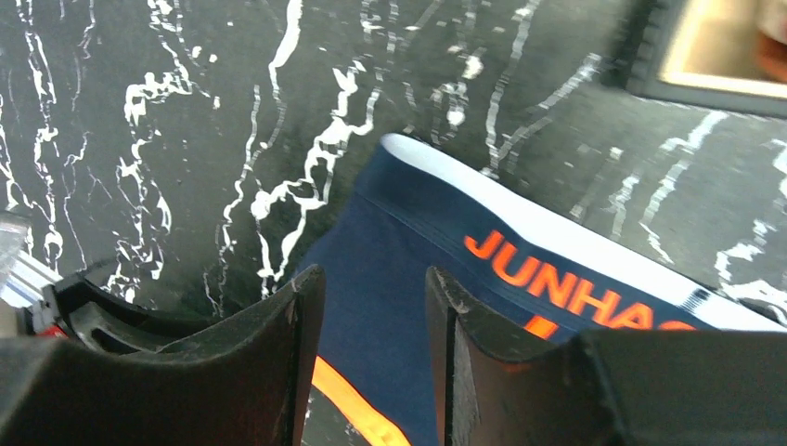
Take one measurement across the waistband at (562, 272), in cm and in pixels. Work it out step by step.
True size ≈ 4.3 cm
Edge pixels: (543, 311), (585, 228)
Size in pixels = √((585 - 543)² + (311 - 228)²) = 93 px
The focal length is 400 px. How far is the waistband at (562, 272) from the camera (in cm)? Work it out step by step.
Depth = focal length · true size / size in pixels = 400 · 4.3 / 93 = 18.5 cm
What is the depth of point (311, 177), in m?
0.23
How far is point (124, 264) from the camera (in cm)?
32.5
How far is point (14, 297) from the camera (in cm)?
42.4
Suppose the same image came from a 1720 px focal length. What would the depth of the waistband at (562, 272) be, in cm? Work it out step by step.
Depth = focal length · true size / size in pixels = 1720 · 4.3 / 93 = 79.5 cm
